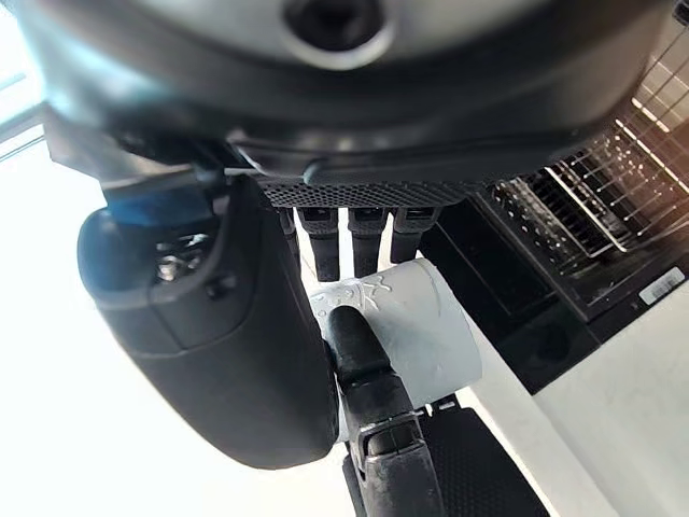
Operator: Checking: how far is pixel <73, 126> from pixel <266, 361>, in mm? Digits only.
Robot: 49
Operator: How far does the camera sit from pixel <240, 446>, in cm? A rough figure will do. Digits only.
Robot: 7
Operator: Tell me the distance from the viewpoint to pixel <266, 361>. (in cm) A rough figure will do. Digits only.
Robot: 6
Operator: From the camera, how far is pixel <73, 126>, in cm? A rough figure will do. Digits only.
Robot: 5
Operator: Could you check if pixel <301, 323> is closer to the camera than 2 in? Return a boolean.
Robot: false
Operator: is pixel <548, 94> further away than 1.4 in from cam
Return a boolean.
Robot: true
